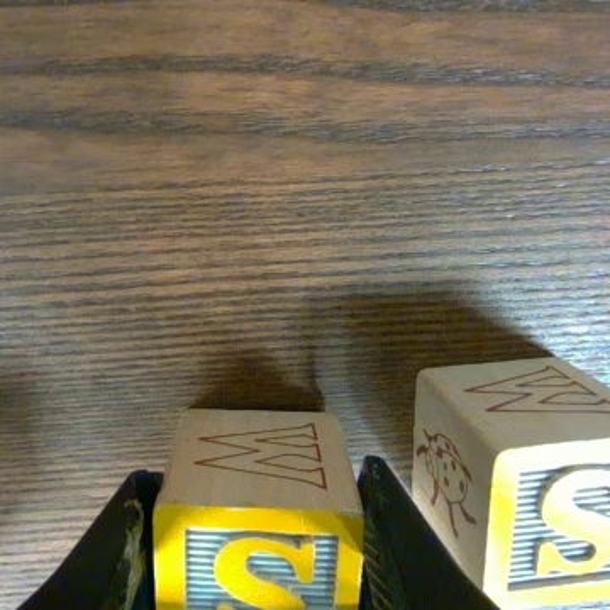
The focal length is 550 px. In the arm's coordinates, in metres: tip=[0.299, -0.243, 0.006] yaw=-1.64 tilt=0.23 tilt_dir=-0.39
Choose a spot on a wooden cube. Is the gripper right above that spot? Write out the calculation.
Wooden cube: at (256, 510)
Where the gripper would land: (239, 500)
Offset right in the picture ≈ 0.001 m
Offset up in the picture ≈ 0.009 m
Picture right, in the arm's axes = (cos(yaw), sin(yaw)) = (cos(-1.64), sin(-1.64)) = (-0.069, -0.998)
Picture up, in the arm's axes = (-sin(yaw), cos(yaw)) = (0.998, -0.069)
Move = offset right × picture right + offset up × picture up = 0.001 × (-0.069, -0.998) + 0.009 × (0.998, -0.069) = (0.009, -0.002) m
Goal = tip + move = (0.299, -0.243) + (0.009, -0.002) = (0.308, -0.245) m
Distance to move = √(0.009² + (-0.002)²) = 0.009 m
Lined up (within 0.02 m)? 0.009 < 0.02, so yes
